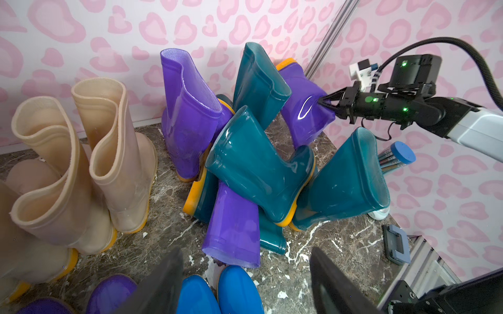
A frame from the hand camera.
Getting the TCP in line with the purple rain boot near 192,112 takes 86 millimetres to the left and 17 millimetres up.
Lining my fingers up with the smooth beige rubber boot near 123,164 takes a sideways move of 139 millimetres to the left.
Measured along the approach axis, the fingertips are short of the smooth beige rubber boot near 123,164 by 113 millimetres.
